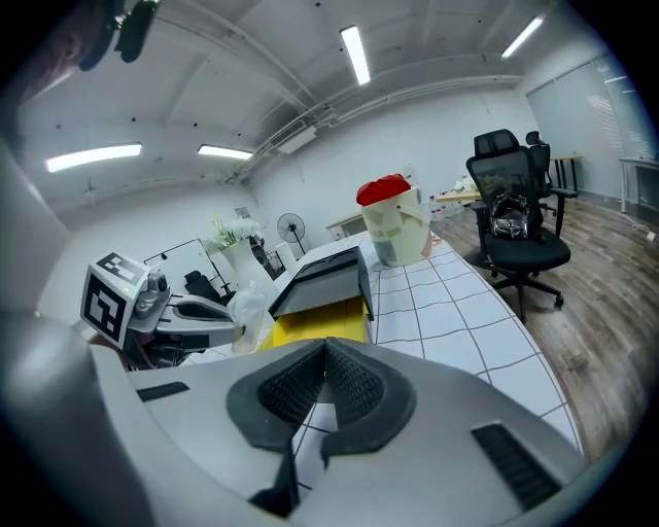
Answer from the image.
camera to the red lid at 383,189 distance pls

0.34 metres

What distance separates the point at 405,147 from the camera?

2.75 metres

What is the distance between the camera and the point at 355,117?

2.81 metres

